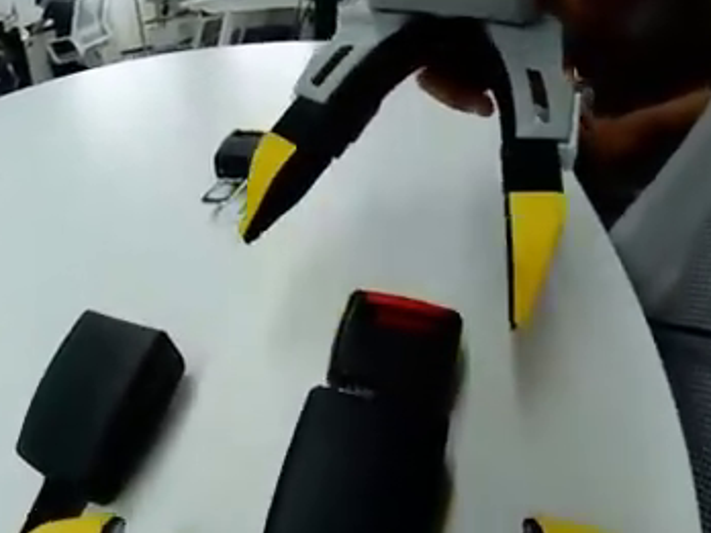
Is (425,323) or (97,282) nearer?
(425,323)

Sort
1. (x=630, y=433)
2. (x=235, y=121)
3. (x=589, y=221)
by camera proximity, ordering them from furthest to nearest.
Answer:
(x=235, y=121)
(x=589, y=221)
(x=630, y=433)

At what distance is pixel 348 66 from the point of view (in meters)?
0.183

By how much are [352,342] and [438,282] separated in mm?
78

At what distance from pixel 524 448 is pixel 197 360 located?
0.147 m

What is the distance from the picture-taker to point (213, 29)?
209.8cm

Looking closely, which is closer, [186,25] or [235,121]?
[235,121]

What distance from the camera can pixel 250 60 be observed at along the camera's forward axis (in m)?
0.568

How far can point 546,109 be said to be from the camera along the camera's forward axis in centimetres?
15.4

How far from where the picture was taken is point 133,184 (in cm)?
29.9

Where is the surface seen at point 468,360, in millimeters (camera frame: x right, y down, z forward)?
(52, 41, 187)

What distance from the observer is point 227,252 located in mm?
238

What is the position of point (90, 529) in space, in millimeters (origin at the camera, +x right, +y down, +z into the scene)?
(-63, 62, 75)

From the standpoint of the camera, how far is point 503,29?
0.160m

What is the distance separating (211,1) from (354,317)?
7.051 feet

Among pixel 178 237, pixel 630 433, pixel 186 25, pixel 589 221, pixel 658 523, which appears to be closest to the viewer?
pixel 658 523

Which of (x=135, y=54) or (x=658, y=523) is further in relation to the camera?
(x=135, y=54)

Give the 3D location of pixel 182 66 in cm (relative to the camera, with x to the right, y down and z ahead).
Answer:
(-25.4, -31.4, 57.5)

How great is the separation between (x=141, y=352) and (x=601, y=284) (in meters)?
0.243

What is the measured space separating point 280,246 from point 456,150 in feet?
0.587

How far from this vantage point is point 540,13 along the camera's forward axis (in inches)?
5.94

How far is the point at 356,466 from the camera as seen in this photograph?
0.121m

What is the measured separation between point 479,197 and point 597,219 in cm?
9.3
